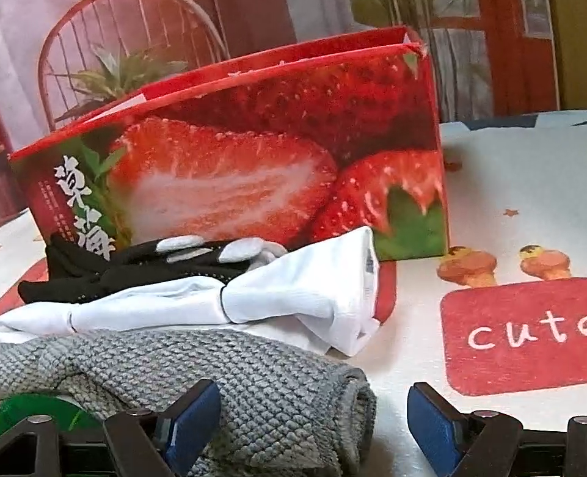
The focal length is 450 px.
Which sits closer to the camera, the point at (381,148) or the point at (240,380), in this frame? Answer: Going with the point at (240,380).
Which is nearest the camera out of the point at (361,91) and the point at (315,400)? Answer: I'd say the point at (315,400).
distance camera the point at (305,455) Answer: 4.7 inches.
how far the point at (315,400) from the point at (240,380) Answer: Around 1.0 inches, point to point.
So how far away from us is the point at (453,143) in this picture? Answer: Estimated at 18.3 inches.
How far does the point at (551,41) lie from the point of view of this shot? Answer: About 22.6 inches.
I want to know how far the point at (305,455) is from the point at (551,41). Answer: Just about 27.7 inches.
